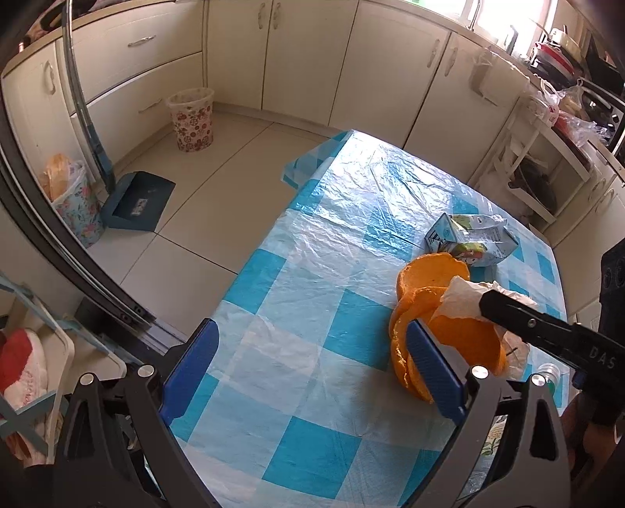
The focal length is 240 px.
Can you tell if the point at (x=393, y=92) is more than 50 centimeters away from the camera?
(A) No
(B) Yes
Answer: B
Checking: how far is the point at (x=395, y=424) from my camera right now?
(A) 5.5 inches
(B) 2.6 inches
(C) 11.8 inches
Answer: A
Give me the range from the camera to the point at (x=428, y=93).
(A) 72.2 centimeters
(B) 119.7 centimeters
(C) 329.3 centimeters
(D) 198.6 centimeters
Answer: A
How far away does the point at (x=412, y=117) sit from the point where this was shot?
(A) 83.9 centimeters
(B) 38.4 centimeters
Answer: A
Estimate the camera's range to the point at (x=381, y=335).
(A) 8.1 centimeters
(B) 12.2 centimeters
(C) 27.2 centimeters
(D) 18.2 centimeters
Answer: D
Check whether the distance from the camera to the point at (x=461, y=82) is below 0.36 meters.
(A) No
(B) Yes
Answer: A
